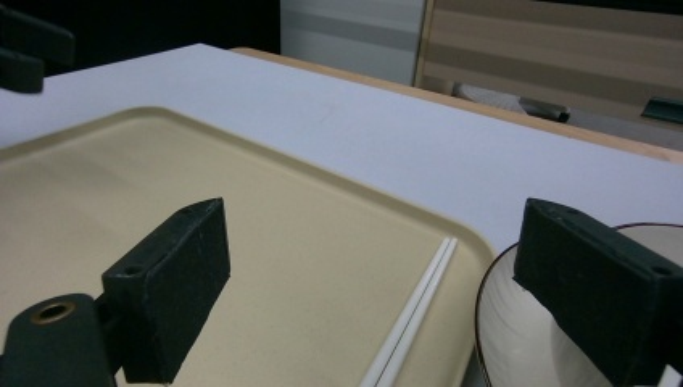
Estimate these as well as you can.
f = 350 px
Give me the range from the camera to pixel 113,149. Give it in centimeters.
31.6
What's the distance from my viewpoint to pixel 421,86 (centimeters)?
142.8
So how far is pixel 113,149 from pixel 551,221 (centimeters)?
35.0
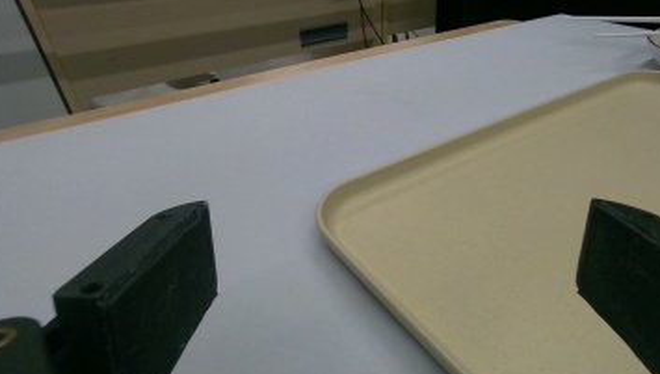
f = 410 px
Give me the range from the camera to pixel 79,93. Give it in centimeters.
119.2
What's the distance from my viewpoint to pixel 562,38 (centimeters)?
51.5
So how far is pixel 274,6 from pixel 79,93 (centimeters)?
65.1
